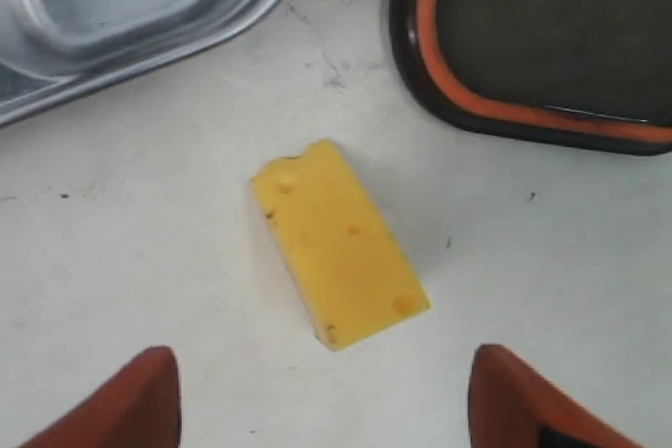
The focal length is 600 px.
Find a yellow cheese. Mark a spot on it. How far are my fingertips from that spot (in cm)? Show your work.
Where the fingertips would meet: pixel (326, 393), depth ≈ 12.0 cm
Yellow cheese: pixel (359, 285), depth ≈ 18.3 cm
Ahead = object depth − fingertip depth = 18.3 − 12.0 = 6.3 cm
Right of the fingertips ≈ 1.1 cm
Down from the fingertips ≈ -1.6 cm
Straight-line distance = √(ahead² + right² + down²) = √(6.3² + 1.1² + (-1.6)²) = 6.6 cm
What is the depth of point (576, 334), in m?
0.266
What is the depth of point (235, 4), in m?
0.192
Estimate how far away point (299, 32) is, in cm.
20.1
